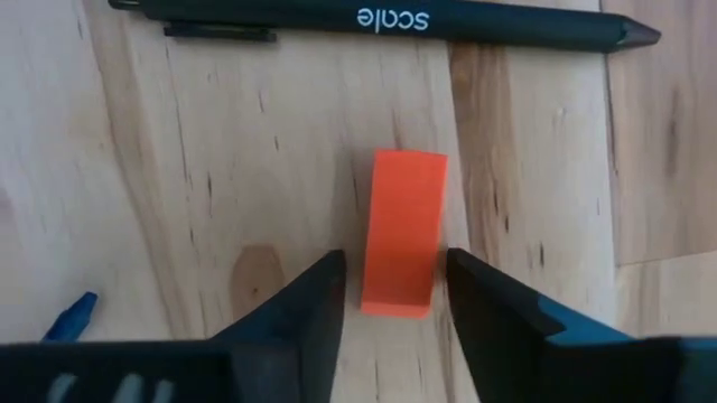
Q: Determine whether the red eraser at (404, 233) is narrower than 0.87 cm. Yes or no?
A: no
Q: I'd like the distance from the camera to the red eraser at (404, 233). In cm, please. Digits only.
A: 9.4
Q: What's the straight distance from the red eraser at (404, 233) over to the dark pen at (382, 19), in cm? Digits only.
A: 5.3
